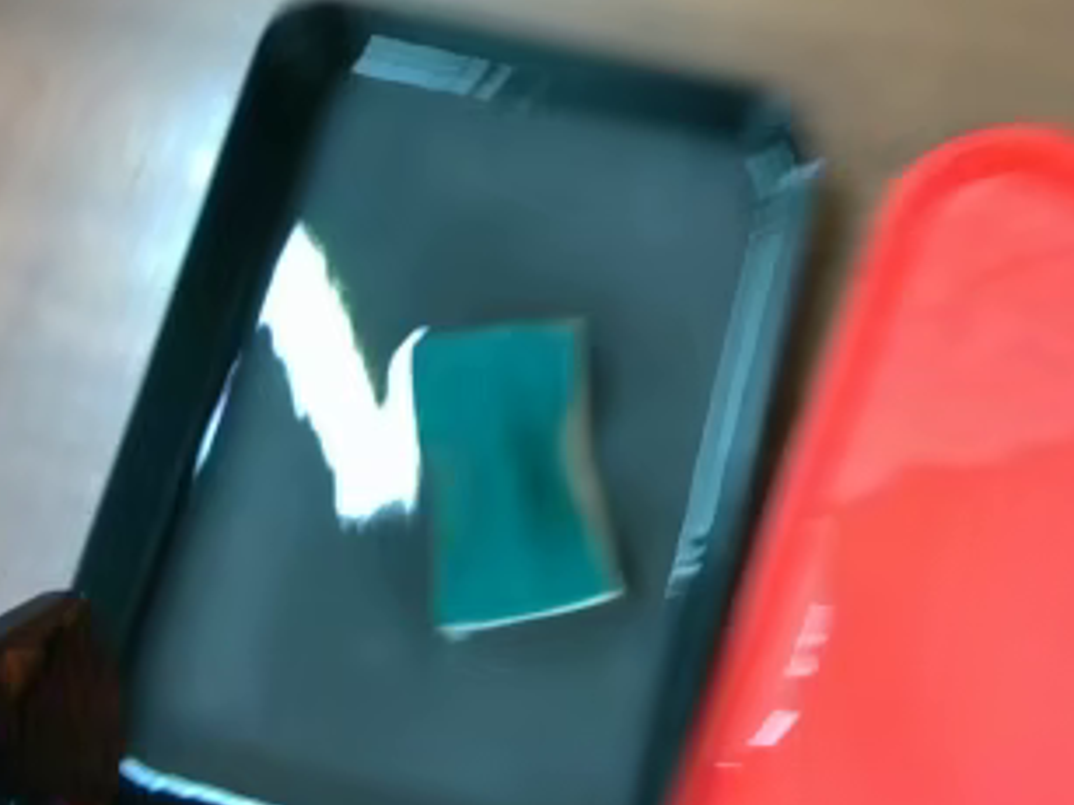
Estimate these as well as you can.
### 3.4 centimeters of clearance, enough for the green-backed foam sponge at (519, 512)?
No.

### Depth-wise, the green-backed foam sponge at (519, 512) or the tray at (519, 180): which comes first? Reply in plain English.
the green-backed foam sponge

### How much length does the green-backed foam sponge at (519, 512) have? Reply in plain English.
8.8 centimeters end to end.

